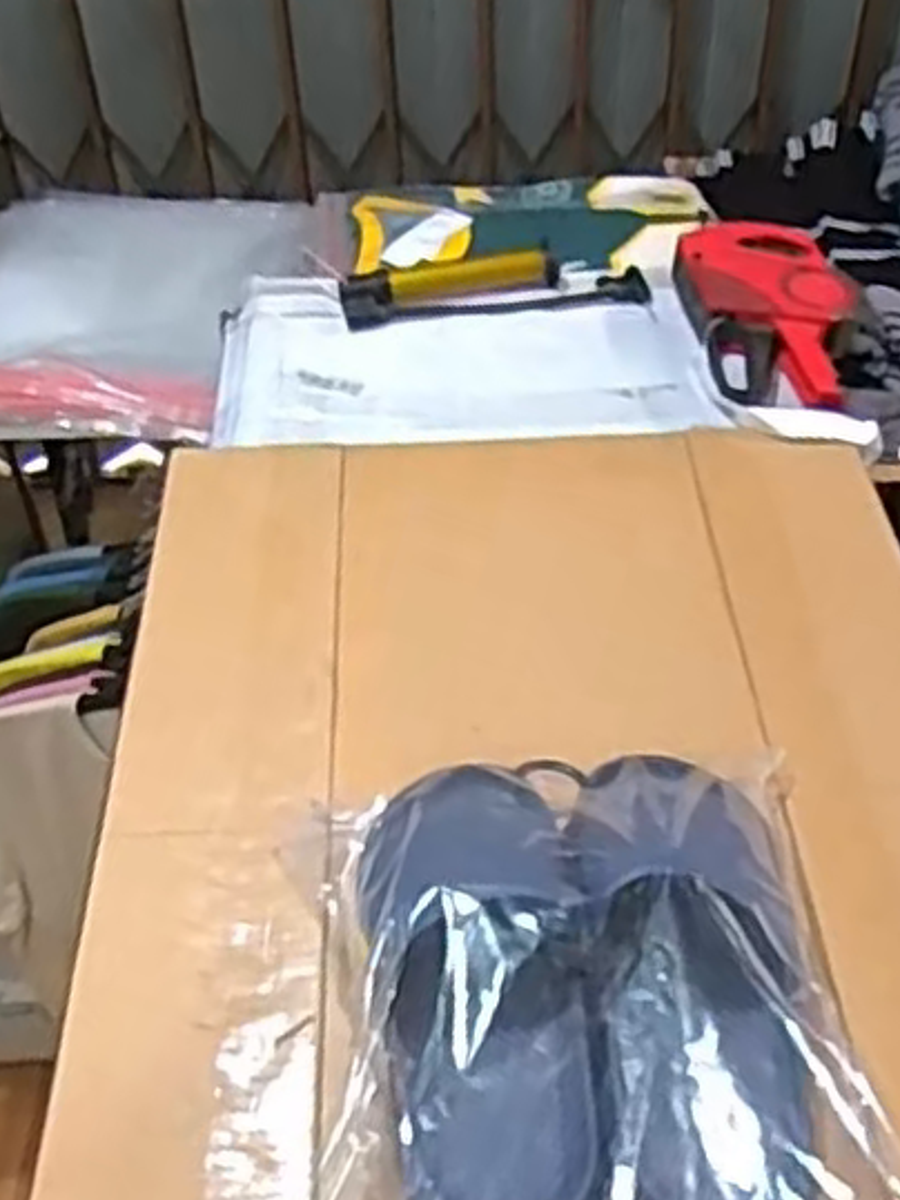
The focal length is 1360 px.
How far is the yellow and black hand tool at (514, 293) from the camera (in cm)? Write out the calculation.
Opposite edges: (340, 301), (641, 273)
Actual size across the line of sight ≈ 25.5 cm
Apparent size = √((641 - 340)² + (301 - 273)²) = 302 px
Distance = focal length · actual size / apparent size = 1360 · 25.5 / 302 = 114.8 cm
